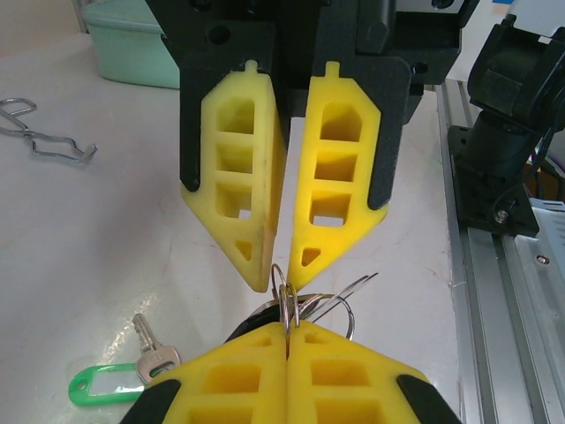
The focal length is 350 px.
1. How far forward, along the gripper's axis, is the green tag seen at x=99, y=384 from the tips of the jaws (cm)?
Approximately 6.7 cm
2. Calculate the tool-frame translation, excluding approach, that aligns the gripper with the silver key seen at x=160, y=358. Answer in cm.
Left 7.9 cm and down 10.4 cm
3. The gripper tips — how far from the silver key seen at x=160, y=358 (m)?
Approximately 0.156 m
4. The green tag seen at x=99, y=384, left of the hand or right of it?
Left
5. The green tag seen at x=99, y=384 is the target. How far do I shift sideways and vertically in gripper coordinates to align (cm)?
Left 10.9 cm and down 10.6 cm
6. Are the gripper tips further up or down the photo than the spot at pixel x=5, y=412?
Up
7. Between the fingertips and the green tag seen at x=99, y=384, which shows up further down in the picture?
The green tag seen at x=99, y=384
